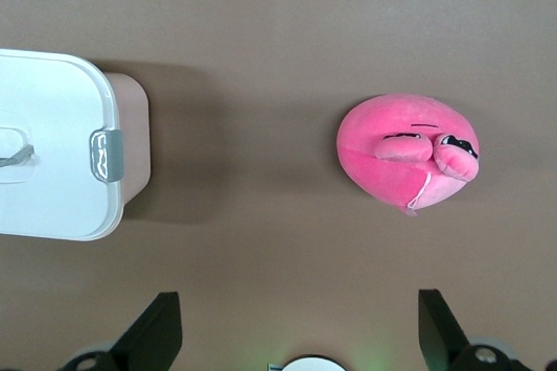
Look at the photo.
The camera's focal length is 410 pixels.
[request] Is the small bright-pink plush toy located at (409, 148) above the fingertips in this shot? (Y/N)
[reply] Y.
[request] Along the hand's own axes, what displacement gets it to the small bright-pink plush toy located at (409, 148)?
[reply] You'd move 10.0 cm to the right, 3.1 cm up and 26.6 cm forward.
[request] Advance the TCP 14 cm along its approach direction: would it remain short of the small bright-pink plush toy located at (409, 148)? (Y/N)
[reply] Y.
